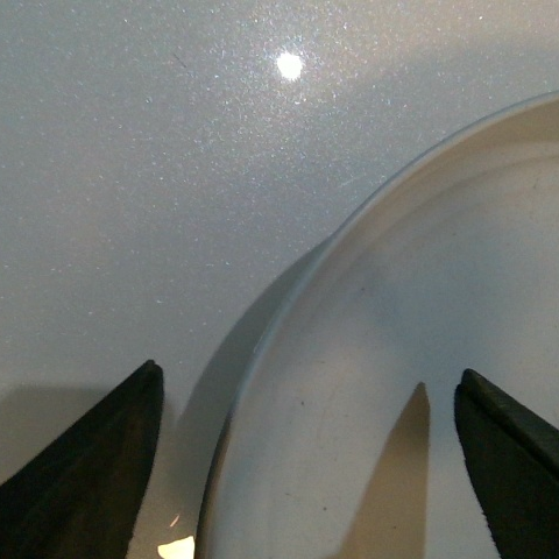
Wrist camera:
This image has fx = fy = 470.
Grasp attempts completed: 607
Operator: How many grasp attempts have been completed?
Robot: A total of 607 grasp attempts have been completed.
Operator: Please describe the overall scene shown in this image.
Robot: A pale, round-rimmed dish rests on a glossy, speckled light grey surface, which reflects a small bright spot of light. Two dark gripper fingers enter from the lower part of the view, one on each side of the rim. Shadows fall across both the surface and the dish.
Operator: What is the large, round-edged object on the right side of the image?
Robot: A pale plate or shallow dish.
Operator: how far in front of the tool tip is the plate at (496, 256), along the approach
Give it in cm. Digits only.
Robot: 2.4
Operator: gripper axis vs the plate at (496, 256): inside 3 cm? Return a boolean.
Robot: False
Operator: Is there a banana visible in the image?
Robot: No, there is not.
